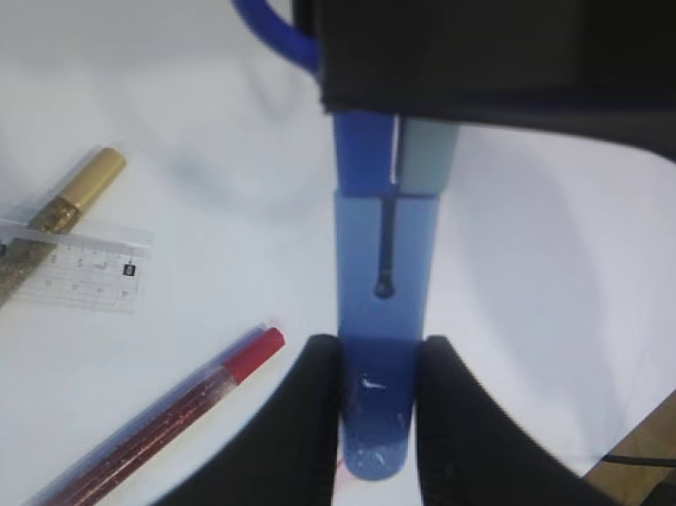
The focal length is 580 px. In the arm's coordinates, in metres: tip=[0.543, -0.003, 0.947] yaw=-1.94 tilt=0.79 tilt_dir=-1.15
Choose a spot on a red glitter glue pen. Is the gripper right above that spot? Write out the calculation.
Red glitter glue pen: pixel (107, 467)
Going straight down, the gripper lands at: (378, 376)
Error right in the picture ≈ -0.012 m
Error up in the picture ≈ -0.051 m
Picture right, in the arm's axes = (cos(yaw), sin(yaw)) = (cos(-1.94), sin(-1.94)) = (-0.361, -0.933)
Picture up, in the arm's axes = (-sin(yaw), cos(yaw)) = (0.933, -0.361)
Move = error right × picture right + error up × picture up = -0.012 × (-0.361, -0.933) + (-0.051) × (0.933, -0.361) = (-0.043, 0.030) m
Goal = tip + move = (0.543, -0.003) + (-0.043, 0.030) = (0.500, 0.027) m
Distance to move = √((-0.043)² + 0.030²) = 0.052 m
Lined up (within 0.02 m)? 0.052 ≥ 0.02, so no
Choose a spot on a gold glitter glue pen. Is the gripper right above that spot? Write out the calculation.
Gold glitter glue pen: pixel (62, 213)
Going straight down, the gripper lands at: (378, 376)
Error right in the picture ≈ -0.038 m
Error up in the picture ≈ 0.056 m
Picture right, in the arm's axes = (cos(yaw), sin(yaw)) = (cos(-1.94), sin(-1.94)) = (-0.361, -0.933)
Picture up, in the arm's axes = (-sin(yaw), cos(yaw)) = (0.933, -0.361)
Move = error right × picture right + error up × picture up = -0.038 × (-0.361, -0.933) + 0.056 × (0.933, -0.361) = (0.066, 0.015) m
Goal = tip + move = (0.543, -0.003) + (0.066, 0.015) = (0.609, 0.012) m
Distance to move = √(0.066² + 0.015²) = 0.068 m
Lined up (within 0.02 m)? 0.068 ≥ 0.02, so no
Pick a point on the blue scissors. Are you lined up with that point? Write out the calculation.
Blue scissors: pixel (394, 159)
Going straight down, the gripper lands at: (378, 376)
Error right in the picture ≈ -0.021 m, ignoring height (the point only appears right of the landing spot because of the viewpoint)
Error up in the picture ≈ 0.036 m
Picture right, in the arm's axes = (cos(yaw), sin(yaw)) = (cos(-1.94), sin(-1.94)) = (-0.361, -0.933)
Picture up, in the arm's axes = (-sin(yaw), cos(yaw)) = (0.933, -0.361)
Move = error right × picture right + error up × picture up = -0.021 × (-0.361, -0.933) + 0.036 × (0.933, -0.361) = (0.041, 0.007) m
Goal = tip + move = (0.543, -0.003) + (0.041, 0.007) = (0.584, 0.004) m
Distance to move = √(0.041² + 0.007²) = 0.042 m
Lined up (within 0.02 m)? 0.042 ≥ 0.02, so no
